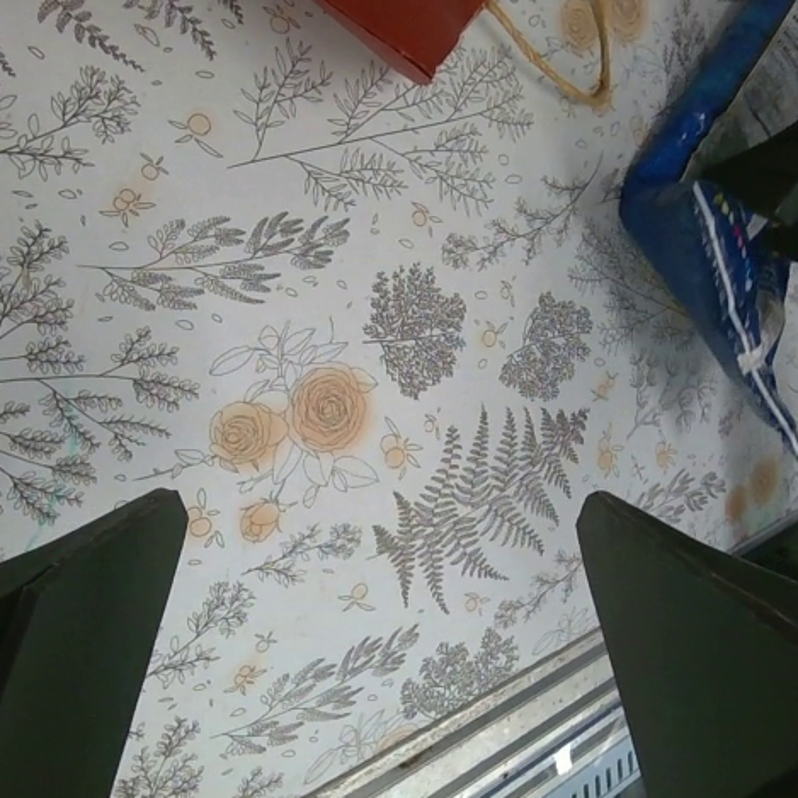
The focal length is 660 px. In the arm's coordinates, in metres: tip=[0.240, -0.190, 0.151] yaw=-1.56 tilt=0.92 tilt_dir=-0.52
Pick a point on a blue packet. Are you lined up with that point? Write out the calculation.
Blue packet: pixel (768, 72)
Going straight down, the gripper lands at: (188, 429)
Error right in the picture ≈ 0.341 m
Error up in the picture ≈ 0.197 m
Picture right, in the arm's axes = (cos(yaw), sin(yaw)) = (cos(-1.56), sin(-1.56)) = (0.011, -1.000)
Picture up, in the arm's axes = (-sin(yaw), cos(yaw)) = (1.000, 0.011)
Move = error right × picture right + error up × picture up = 0.341 × (0.011, -1.000) + 0.197 × (1.000, 0.011) = (0.201, -0.339) m
New position = tip + move = (0.240, -0.190) + (0.201, -0.339) = (0.441, -0.529) m
Length of the move = √(0.201² + (-0.339)²) = 0.394 m
Lined up (within 0.02 m)? 0.394 ≥ 0.02, so no
